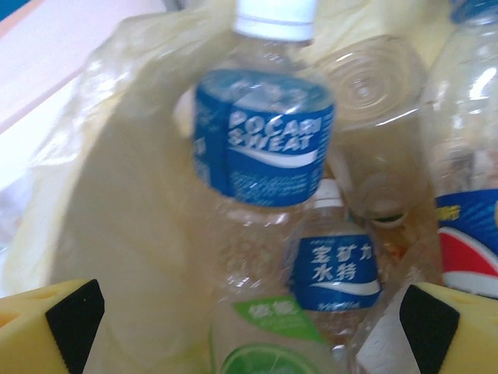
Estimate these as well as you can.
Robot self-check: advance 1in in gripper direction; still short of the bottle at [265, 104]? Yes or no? Yes.
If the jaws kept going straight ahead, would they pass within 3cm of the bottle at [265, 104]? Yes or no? No.
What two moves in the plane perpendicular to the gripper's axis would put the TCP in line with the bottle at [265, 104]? Right 0.2in, up 1.9in.
